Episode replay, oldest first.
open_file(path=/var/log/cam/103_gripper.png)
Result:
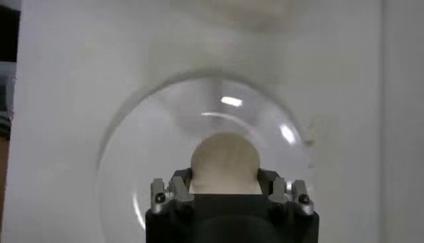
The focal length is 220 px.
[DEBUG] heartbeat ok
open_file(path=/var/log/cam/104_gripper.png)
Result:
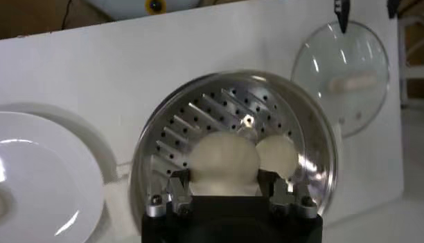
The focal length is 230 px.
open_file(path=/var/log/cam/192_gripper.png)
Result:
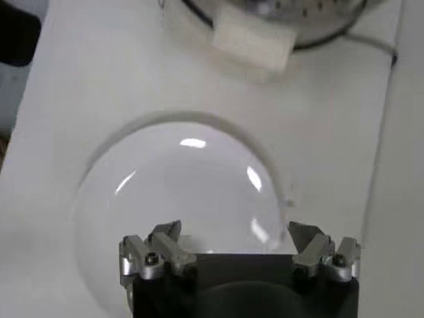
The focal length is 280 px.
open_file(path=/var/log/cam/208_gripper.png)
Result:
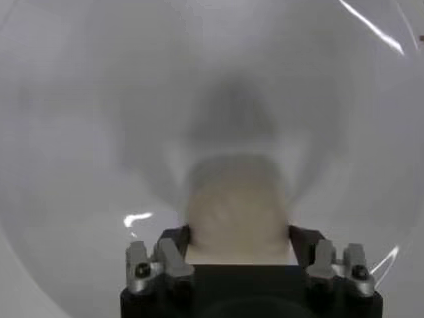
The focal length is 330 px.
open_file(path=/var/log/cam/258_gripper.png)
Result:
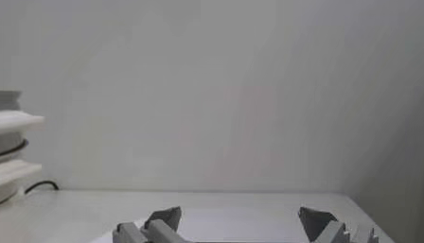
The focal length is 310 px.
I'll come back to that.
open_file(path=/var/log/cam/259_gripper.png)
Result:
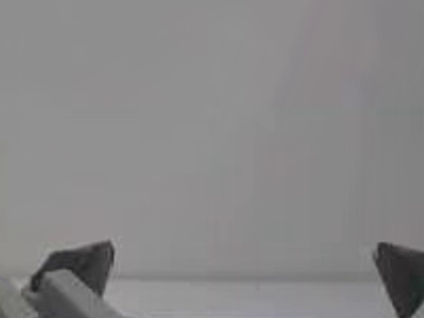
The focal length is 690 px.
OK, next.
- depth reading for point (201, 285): 26.9 inches
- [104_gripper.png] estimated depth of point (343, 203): 24.4 inches
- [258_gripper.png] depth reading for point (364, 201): 25.4 inches
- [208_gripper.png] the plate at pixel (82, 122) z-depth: 9.3 inches
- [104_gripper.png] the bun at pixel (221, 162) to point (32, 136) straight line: 15.7 inches
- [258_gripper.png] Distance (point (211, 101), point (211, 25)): 6.0 inches
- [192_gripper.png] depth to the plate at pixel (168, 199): 17.6 inches
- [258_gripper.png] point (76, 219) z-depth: 21.3 inches
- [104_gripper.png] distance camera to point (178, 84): 19.0 inches
